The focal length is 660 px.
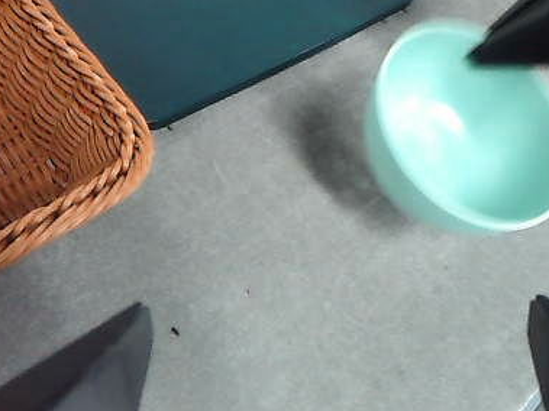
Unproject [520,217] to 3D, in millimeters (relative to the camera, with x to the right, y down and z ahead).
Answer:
(138, 7, 359)

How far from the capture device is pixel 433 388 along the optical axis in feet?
1.20

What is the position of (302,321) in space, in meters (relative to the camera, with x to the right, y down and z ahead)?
(0.015, 0.064, 0.365)

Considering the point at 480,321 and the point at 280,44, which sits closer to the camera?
the point at 480,321

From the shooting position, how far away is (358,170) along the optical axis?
419mm

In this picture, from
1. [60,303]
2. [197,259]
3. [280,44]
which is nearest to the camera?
[60,303]

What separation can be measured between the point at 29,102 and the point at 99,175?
8.3 centimetres

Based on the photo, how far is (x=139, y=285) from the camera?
35.4 centimetres

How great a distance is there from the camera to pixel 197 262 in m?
0.37

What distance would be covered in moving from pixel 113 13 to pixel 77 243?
0.514ft

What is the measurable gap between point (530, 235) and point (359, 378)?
16.0cm

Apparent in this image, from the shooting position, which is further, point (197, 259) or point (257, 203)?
point (257, 203)

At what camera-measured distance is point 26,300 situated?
339 mm

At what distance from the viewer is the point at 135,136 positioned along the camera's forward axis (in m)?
0.32

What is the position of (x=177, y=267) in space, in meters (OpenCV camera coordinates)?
(-0.051, 0.033, 0.364)

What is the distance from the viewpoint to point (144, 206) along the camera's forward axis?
0.37 metres

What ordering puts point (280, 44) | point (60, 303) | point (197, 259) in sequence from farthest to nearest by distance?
point (280, 44), point (197, 259), point (60, 303)

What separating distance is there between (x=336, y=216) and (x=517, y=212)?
0.11 m

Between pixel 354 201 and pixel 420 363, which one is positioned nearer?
pixel 420 363

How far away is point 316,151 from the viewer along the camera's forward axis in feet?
1.37

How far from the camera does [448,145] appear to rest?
41.6 cm

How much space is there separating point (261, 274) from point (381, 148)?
0.10 metres

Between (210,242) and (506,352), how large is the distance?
0.607ft
